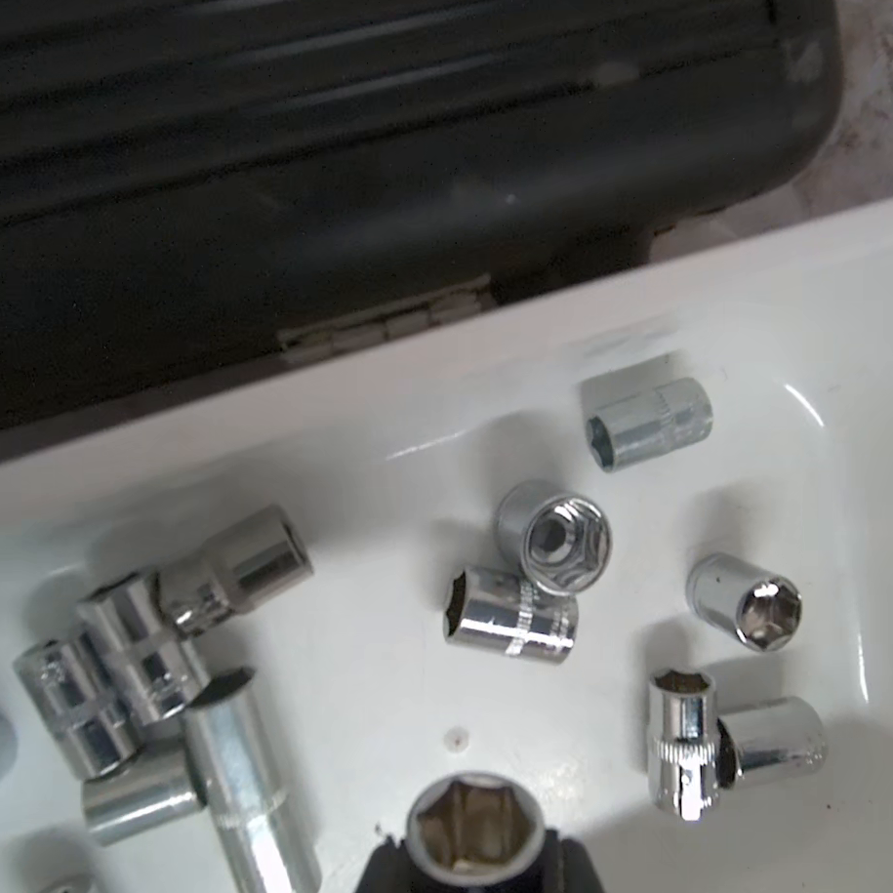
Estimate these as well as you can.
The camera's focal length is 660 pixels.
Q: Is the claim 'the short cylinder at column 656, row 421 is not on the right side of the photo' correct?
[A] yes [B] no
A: B
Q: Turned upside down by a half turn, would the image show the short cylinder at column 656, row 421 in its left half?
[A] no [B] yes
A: B
